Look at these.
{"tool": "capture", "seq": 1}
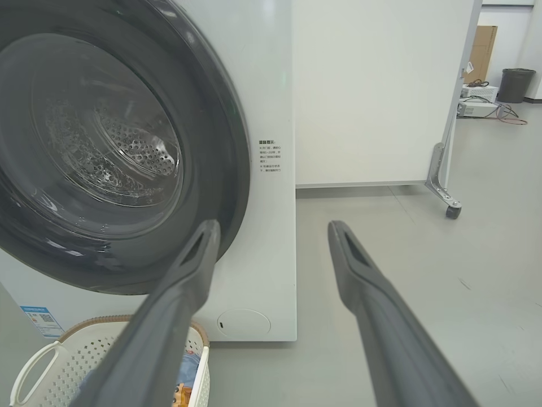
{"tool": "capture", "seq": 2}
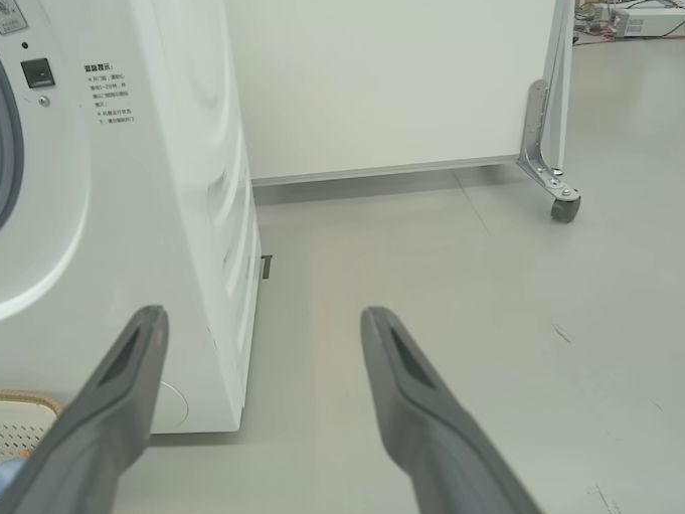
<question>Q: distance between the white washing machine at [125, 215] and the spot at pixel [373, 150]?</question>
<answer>745 millimeters</answer>
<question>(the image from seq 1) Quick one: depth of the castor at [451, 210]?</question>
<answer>969 millimeters</answer>
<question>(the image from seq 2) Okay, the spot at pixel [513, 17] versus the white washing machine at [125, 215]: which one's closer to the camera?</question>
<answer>the white washing machine at [125, 215]</answer>
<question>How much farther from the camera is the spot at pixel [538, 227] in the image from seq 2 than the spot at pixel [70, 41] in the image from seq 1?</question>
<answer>708 millimeters</answer>
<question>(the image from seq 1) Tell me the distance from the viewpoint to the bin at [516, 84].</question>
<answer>2375 millimeters</answer>
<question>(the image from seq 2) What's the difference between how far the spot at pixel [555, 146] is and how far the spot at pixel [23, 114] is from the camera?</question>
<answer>759 millimeters</answer>
